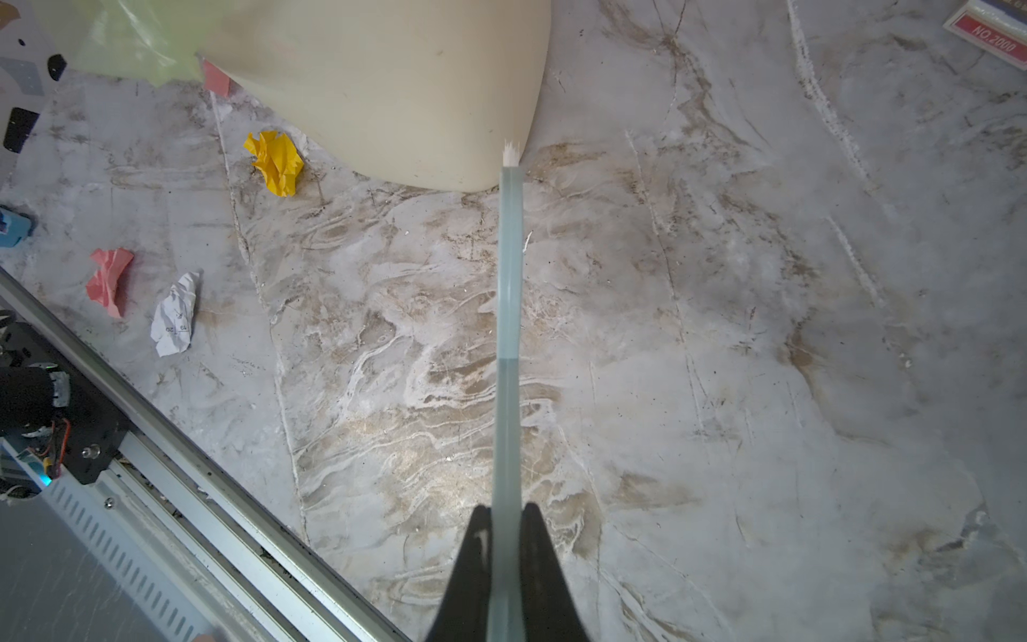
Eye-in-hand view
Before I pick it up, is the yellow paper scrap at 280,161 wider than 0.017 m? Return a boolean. true
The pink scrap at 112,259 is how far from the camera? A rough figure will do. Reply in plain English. Around 0.38 m.
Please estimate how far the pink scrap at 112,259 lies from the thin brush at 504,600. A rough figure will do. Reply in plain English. Around 0.53 m.
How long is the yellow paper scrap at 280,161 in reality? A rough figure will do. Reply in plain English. It measures roughly 0.06 m.
